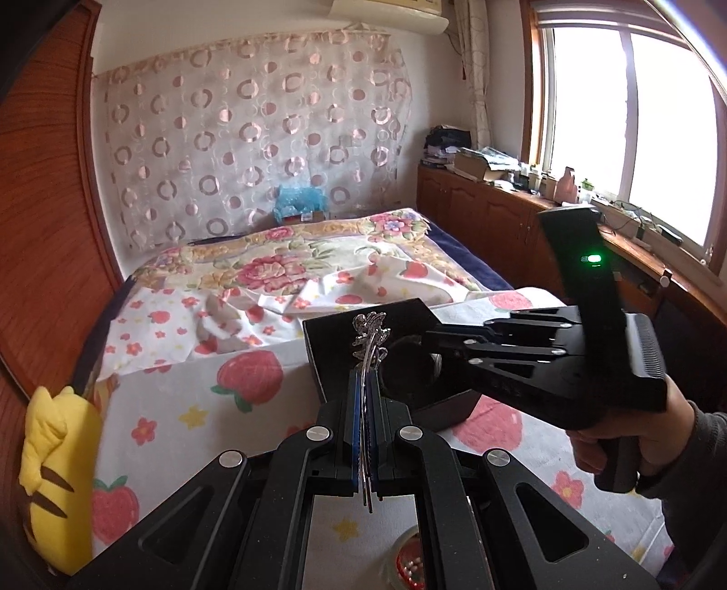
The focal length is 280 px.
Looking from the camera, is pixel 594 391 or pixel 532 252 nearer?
pixel 594 391

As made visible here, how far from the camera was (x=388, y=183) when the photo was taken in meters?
2.01

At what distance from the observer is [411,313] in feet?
0.96

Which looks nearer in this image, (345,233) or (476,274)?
(476,274)

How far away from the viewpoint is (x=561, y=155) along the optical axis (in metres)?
1.35

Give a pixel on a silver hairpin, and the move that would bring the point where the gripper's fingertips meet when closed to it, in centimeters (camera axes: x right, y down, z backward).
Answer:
(369, 331), offset (0.4, -2.3, -1.6)

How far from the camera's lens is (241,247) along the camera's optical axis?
1.18 metres

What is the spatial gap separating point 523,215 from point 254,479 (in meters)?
1.60

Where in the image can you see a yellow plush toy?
(59, 468)

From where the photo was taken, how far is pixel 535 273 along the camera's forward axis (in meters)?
1.30

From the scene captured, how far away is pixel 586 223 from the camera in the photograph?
3.23 inches

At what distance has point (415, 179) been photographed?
2.09 m

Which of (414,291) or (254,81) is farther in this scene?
(254,81)

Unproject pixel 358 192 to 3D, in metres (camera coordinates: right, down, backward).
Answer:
(-0.036, -0.880, -1.981)

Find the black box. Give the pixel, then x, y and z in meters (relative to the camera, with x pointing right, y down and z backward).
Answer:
[332,336], at (-0.031, 0.028, -0.279)

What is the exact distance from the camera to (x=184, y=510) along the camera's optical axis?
0.141 ft

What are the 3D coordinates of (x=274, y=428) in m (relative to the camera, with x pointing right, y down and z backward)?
(-0.081, 0.109, -0.229)

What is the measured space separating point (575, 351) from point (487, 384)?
5.5cm

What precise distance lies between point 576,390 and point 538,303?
347mm

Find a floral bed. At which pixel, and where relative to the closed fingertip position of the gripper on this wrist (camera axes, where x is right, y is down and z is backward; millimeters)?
(282, 268), offset (-310, -190, -908)

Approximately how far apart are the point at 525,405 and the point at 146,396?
13.96 inches
